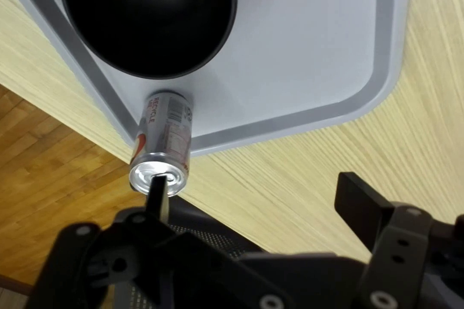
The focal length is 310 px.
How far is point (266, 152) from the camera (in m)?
0.419
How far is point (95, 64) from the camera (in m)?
0.323
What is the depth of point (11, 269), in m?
2.546
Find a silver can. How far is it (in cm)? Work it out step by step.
Pixel: (168, 124)
Endpoints: (135, 141), (190, 146)
Apparent span = √((190 - 135)² + (146 - 141)²) = 55 px
Physical span ≈ 5.4 cm
Depth = focal length × physical span / apparent span = 310 × 5.4 / 55 = 30.4 cm
